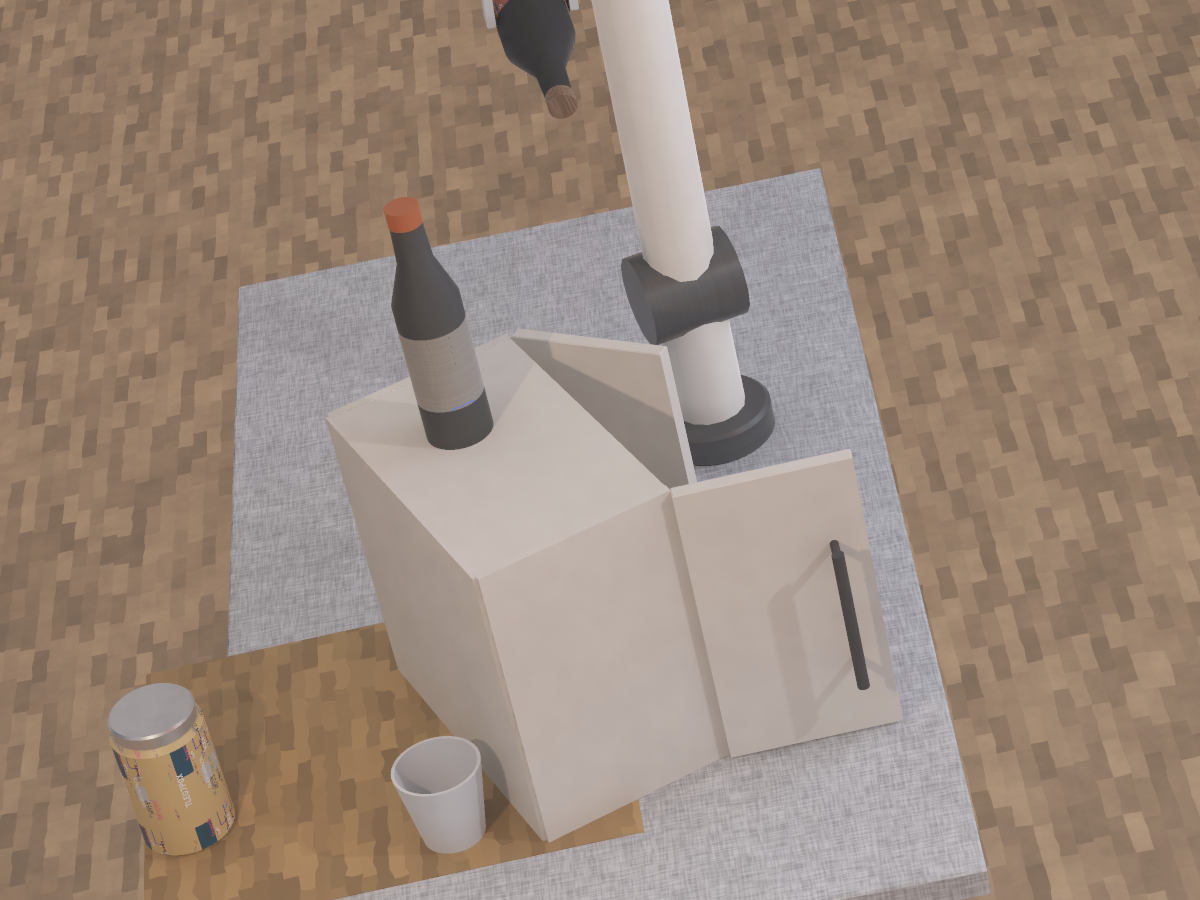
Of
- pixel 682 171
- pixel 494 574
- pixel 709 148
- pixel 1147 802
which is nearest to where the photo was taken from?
pixel 494 574

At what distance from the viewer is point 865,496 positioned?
346.7 cm

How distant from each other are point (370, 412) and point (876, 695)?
0.513 m

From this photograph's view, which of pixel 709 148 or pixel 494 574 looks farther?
pixel 709 148

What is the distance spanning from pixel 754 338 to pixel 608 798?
73.4 cm

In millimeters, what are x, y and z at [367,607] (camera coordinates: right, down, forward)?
(-223, 151, 3478)

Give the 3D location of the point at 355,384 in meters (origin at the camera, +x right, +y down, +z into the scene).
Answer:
(-0.257, -0.069, 3.810)

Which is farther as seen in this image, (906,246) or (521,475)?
(906,246)

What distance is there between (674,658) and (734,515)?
0.152 metres

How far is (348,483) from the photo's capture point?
3.251 m

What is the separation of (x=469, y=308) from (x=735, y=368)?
0.445 meters

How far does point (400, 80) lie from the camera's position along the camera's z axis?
6.223 meters

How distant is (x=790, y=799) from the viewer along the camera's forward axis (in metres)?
3.125

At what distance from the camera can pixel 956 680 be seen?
459.8cm

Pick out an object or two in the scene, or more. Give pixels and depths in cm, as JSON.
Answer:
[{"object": "cup", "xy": [443, 792], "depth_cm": 310.1}, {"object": "jar", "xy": [170, 769], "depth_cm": 316.1}]

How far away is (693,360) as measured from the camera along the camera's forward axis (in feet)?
11.528

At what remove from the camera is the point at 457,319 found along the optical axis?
10.117ft

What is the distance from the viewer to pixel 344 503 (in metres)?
3.631
